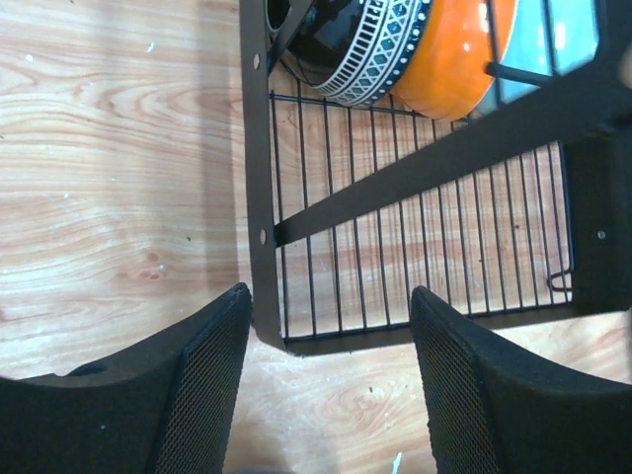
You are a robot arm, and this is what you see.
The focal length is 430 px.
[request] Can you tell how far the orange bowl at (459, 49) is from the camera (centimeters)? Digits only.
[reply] 23.7
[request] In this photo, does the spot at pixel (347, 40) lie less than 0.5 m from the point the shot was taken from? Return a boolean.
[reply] true
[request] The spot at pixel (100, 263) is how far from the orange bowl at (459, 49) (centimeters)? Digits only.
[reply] 23.4
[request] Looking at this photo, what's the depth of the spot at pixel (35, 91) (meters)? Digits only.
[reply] 0.239
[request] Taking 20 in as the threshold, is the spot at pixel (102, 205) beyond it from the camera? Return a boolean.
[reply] false
